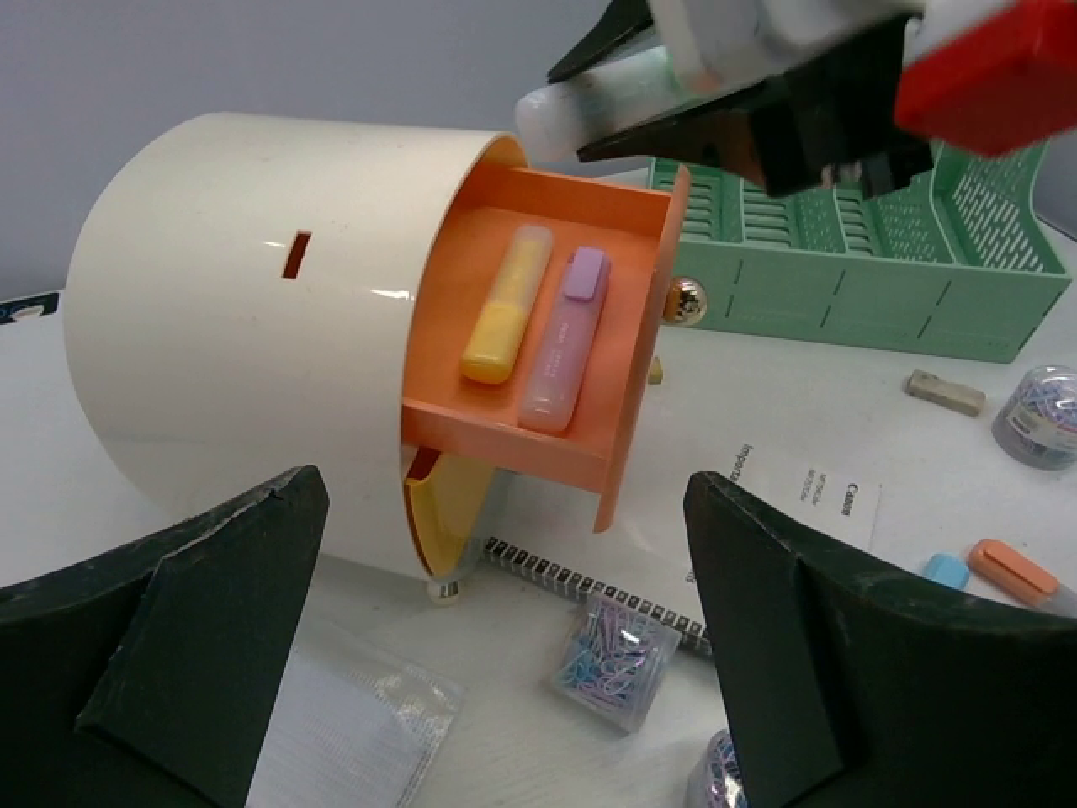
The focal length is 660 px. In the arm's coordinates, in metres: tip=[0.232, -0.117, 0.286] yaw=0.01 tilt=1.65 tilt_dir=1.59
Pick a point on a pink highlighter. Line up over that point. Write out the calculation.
Pink highlighter: pixel (551, 391)
Going straight down, the gripper lands at: (513, 798)
Offset right in the picture ≈ 0.015 m
Offset up in the picture ≈ 0.111 m
Picture right, in the arm's axes = (cos(yaw), sin(yaw)) = (cos(0.01), sin(0.01)) = (1.000, 0.010)
Picture up, in the arm's axes = (-sin(yaw), cos(yaw)) = (-0.010, 1.000)
Move = offset right × picture right + offset up × picture up = 0.015 × (1.000, 0.010) + 0.111 × (-0.010, 1.000) = (0.014, 0.111) m
New position = tip + move = (0.232, -0.117) + (0.014, 0.111) = (0.246, -0.006) m
Distance to move = √(0.014² + 0.111²) = 0.112 m
Already lined up (within 0.02 m)? 0.112 ≥ 0.02, so no
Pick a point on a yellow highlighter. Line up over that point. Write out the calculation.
Yellow highlighter: pixel (488, 361)
Going straight down, the gripper lands at: (513, 798)
Offset right in the picture ≈ -0.013 m
Offset up in the picture ≈ 0.126 m
Picture right, in the arm's axes = (cos(yaw), sin(yaw)) = (cos(0.01), sin(0.01)) = (1.000, 0.010)
Picture up, in the arm's axes = (-sin(yaw), cos(yaw)) = (-0.010, 1.000)
Move = offset right × picture right + offset up × picture up = -0.013 × (1.000, 0.010) + 0.126 × (-0.010, 1.000) = (-0.014, 0.126) m
New position = tip + move = (0.232, -0.117) + (-0.014, 0.126) = (0.218, 0.009) m
Distance to move = √((-0.014)² + 0.126²) = 0.127 m
Already lined up (within 0.02 m)? 0.127 ≥ 0.02, so no
